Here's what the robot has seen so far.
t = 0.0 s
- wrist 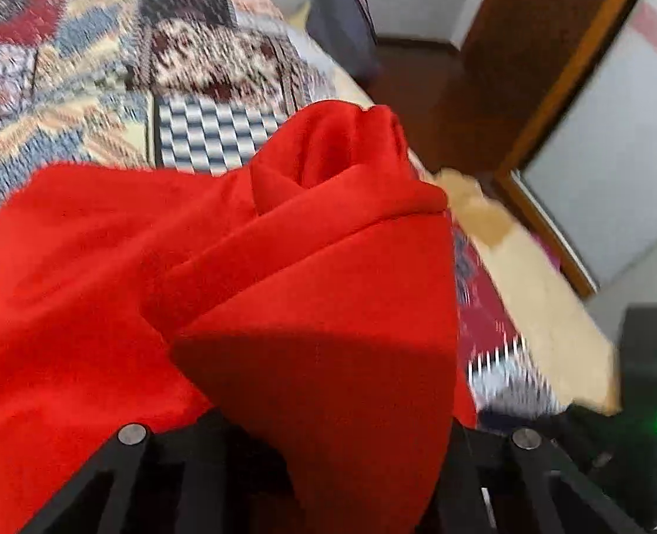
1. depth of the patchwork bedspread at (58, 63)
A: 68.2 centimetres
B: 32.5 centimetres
B: 32.5 centimetres
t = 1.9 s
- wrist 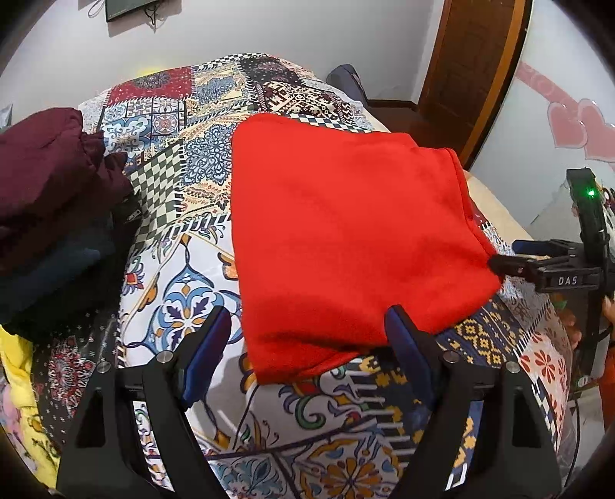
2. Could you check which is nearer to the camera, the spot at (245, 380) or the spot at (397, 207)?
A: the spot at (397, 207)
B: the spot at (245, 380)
B: the spot at (245, 380)
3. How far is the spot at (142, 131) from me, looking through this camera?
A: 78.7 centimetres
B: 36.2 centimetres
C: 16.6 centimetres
B: 36.2 centimetres
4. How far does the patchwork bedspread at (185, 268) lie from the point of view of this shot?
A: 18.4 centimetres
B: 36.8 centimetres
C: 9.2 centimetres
A: 18.4 centimetres
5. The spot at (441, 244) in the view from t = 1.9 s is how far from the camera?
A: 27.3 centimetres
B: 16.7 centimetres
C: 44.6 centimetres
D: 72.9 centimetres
B: 16.7 centimetres
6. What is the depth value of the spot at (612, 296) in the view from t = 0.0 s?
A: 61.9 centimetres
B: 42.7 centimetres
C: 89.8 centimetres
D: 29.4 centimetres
A: 61.9 centimetres
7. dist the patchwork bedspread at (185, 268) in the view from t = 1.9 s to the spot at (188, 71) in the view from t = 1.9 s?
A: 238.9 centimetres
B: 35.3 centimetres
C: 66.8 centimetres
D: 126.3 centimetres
C: 66.8 centimetres
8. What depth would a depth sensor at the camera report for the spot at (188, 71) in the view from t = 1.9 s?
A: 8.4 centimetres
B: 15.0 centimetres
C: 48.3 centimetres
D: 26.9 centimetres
C: 48.3 centimetres
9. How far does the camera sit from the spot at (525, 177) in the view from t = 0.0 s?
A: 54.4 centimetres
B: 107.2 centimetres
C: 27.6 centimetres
B: 107.2 centimetres
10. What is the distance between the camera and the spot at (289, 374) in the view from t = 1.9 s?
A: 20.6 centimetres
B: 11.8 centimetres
B: 11.8 centimetres
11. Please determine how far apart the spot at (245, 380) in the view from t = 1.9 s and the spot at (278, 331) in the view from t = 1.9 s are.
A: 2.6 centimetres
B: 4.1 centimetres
B: 4.1 centimetres
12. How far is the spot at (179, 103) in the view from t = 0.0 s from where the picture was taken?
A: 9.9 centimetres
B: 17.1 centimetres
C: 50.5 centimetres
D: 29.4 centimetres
D: 29.4 centimetres
